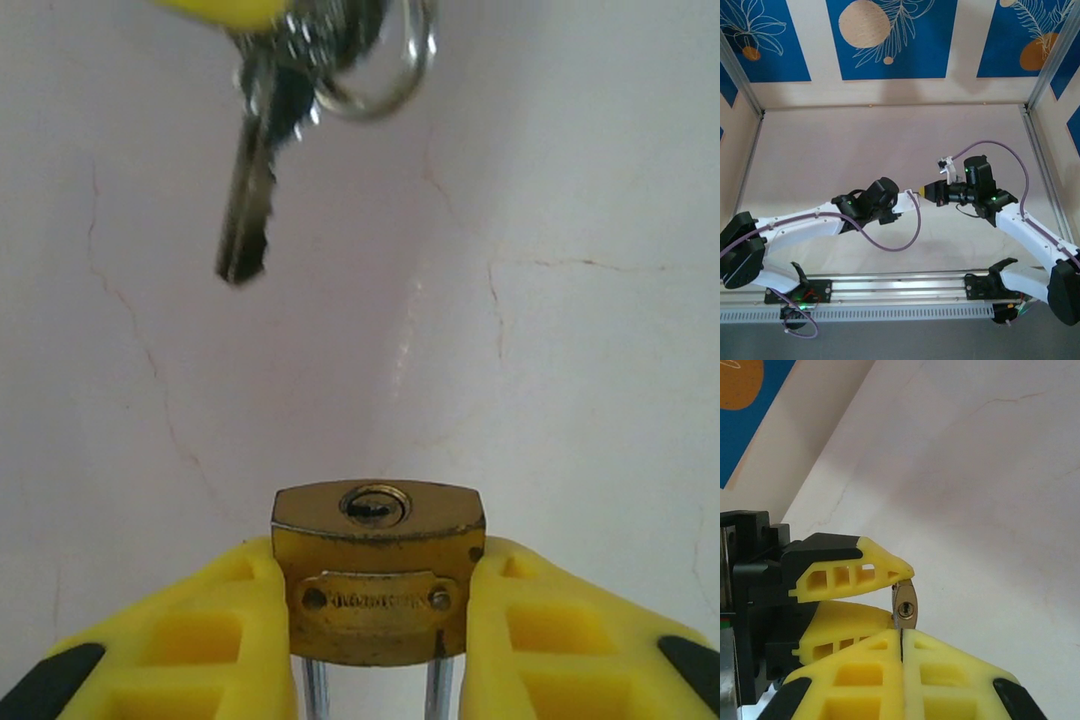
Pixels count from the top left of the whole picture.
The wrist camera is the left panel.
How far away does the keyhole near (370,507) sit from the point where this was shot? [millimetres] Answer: 84 millimetres
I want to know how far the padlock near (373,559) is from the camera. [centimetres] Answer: 7.8 centimetres
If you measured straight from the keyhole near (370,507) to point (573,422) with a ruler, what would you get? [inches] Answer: 5.2 inches
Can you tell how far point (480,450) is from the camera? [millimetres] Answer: 209 millimetres
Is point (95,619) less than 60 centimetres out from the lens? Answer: yes
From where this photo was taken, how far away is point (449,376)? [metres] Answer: 0.220 metres
